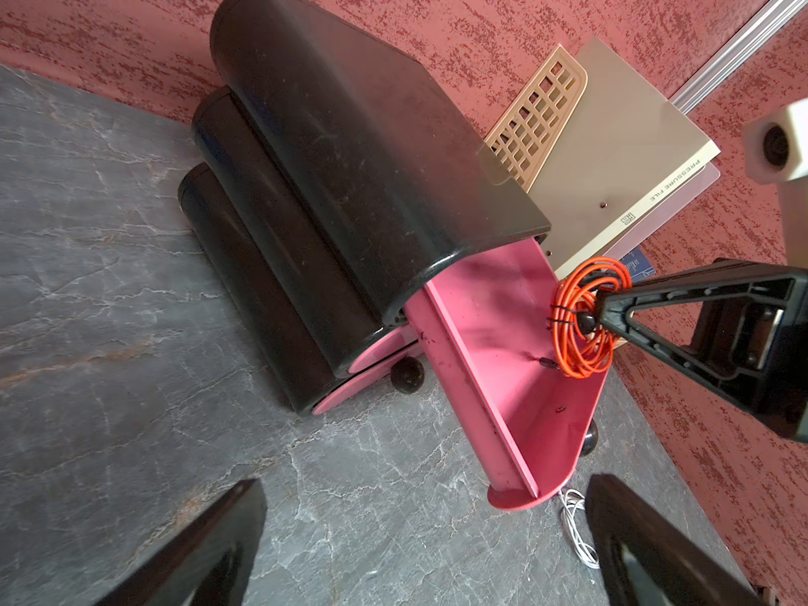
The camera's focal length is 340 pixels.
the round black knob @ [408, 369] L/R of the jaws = Left.
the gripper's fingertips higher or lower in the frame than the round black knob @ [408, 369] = Lower.
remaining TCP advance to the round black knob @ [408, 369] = 17.6 cm.
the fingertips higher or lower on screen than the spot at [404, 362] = Lower.
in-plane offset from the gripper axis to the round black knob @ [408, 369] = Left: 1.6 cm / down: 9.6 cm.
